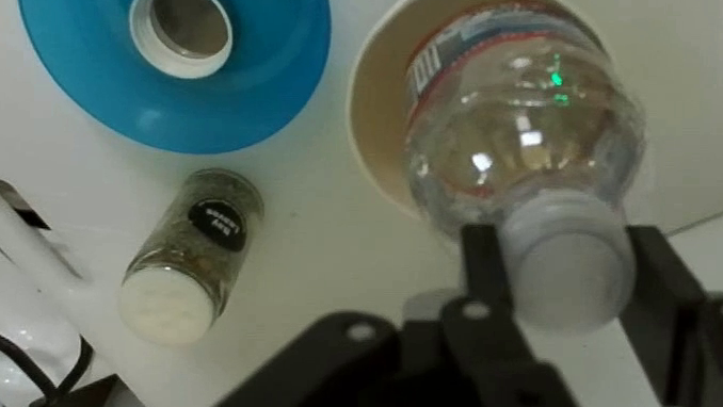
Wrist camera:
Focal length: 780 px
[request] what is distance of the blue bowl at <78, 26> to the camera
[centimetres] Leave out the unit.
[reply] 33.2
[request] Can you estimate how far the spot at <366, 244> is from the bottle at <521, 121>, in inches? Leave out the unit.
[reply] 9.1
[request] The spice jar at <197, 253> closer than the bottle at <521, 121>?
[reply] No.
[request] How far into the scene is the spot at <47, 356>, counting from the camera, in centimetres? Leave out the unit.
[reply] 49.7
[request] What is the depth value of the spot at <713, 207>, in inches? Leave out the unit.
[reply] 14.6
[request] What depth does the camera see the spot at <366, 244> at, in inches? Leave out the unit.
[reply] 16.0
